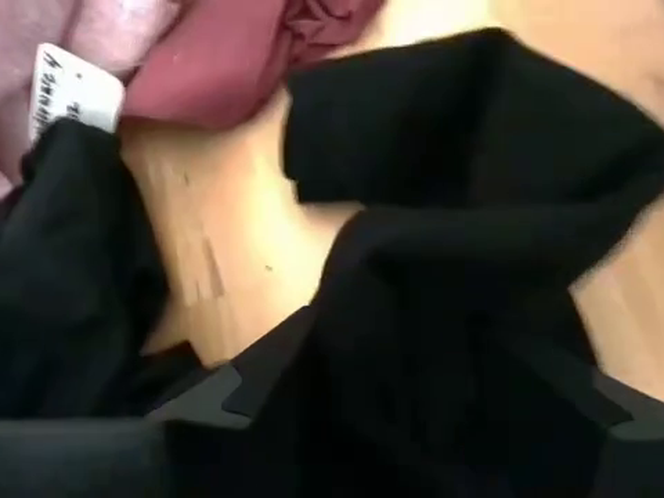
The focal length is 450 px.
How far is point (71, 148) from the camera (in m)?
0.181
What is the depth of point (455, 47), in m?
0.131
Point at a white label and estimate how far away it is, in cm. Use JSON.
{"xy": [72, 91], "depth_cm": 19.4}
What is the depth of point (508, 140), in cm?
12.7
